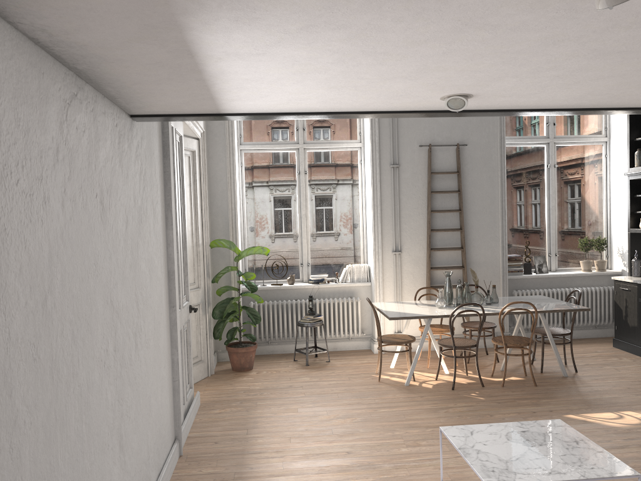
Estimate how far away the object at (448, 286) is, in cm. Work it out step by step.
Edges: (448, 271), (448, 306)
True size ~ 40.7 cm
Apparent size = 306 - 271 = 35 px
Focal length ~ 560 px
Distance from the camera = focal length * true size / apparent size = 560 * 40.7 / 35 = 651.2 cm
